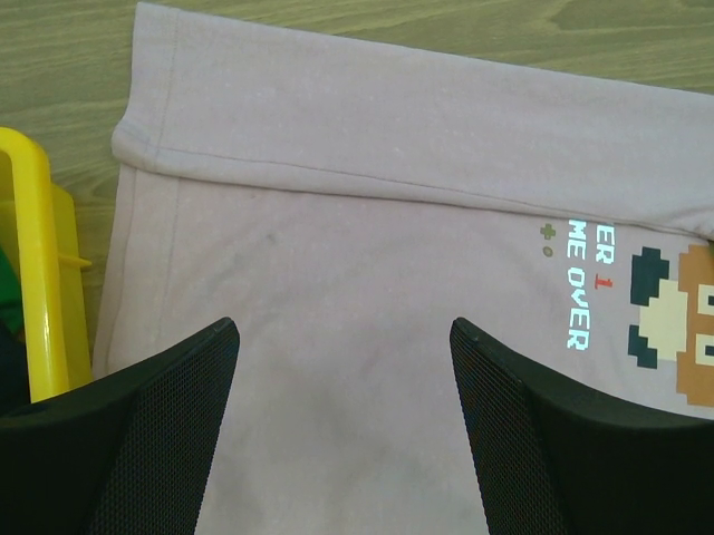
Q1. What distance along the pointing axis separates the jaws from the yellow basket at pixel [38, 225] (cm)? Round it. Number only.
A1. 7

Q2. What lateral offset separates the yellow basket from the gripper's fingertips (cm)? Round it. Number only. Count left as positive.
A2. +15

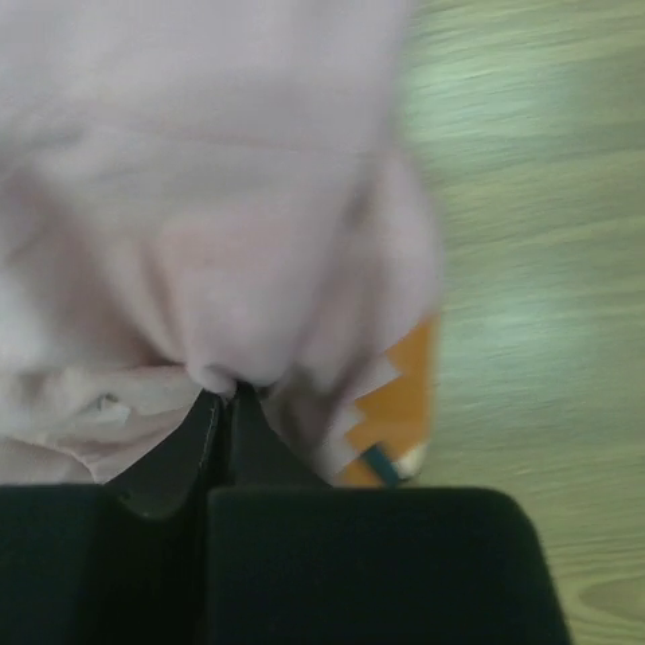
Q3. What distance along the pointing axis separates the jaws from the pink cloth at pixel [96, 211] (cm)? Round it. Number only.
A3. 4

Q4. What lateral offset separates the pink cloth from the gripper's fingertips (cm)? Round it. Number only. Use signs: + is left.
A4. +4

